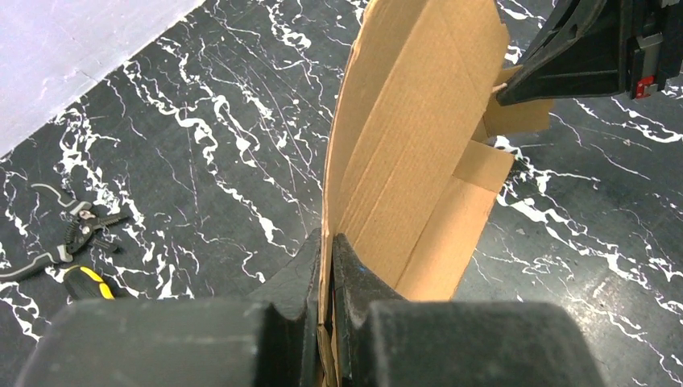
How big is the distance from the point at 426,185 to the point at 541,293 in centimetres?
18.1

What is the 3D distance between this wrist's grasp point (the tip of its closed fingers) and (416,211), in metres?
0.059

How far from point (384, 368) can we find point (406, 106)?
0.149m

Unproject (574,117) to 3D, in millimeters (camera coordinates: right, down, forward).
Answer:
(235, -78, 338)

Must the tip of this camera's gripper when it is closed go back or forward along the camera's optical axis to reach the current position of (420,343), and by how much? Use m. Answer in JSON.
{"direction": "back", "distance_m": 0.119}

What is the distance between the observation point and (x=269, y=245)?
0.352 metres

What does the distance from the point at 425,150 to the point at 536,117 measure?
180 millimetres

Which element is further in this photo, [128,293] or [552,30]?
[128,293]

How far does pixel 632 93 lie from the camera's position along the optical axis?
0.749 feet

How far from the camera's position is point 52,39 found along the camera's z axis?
436 mm

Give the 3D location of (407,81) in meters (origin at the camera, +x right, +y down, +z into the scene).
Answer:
(0.034, -0.054, 0.162)

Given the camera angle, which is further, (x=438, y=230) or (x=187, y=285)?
(x=187, y=285)

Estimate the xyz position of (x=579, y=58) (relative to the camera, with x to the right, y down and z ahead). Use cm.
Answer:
(16.2, -9.2, 22.8)

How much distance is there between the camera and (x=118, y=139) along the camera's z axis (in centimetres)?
44.7

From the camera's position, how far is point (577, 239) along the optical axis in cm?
29.8

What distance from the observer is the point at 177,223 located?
382 mm

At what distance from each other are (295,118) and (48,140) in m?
0.355

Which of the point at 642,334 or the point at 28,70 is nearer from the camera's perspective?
the point at 642,334

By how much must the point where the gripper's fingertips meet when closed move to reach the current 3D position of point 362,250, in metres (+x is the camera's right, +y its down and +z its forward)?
(0.015, 0.006, 0.006)

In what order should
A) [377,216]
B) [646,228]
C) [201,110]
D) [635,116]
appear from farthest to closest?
[201,110]
[635,116]
[646,228]
[377,216]

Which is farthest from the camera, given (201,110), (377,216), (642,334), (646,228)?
(201,110)

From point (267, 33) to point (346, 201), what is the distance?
403 millimetres

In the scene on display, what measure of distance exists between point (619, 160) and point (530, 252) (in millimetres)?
123

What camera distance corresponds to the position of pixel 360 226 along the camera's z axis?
0.498ft

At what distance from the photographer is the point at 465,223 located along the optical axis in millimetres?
307

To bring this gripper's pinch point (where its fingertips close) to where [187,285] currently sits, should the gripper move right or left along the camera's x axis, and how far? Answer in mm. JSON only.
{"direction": "left", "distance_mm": 148}

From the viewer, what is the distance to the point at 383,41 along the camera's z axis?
5.65 inches
